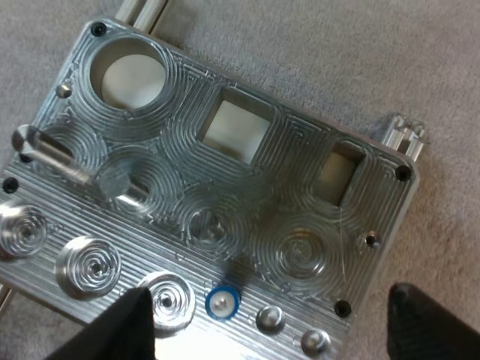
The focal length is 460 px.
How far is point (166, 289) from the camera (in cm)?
28.7
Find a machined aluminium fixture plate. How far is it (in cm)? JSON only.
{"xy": [125, 196], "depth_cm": 29.4}
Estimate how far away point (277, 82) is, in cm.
36.4
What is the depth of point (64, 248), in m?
0.290
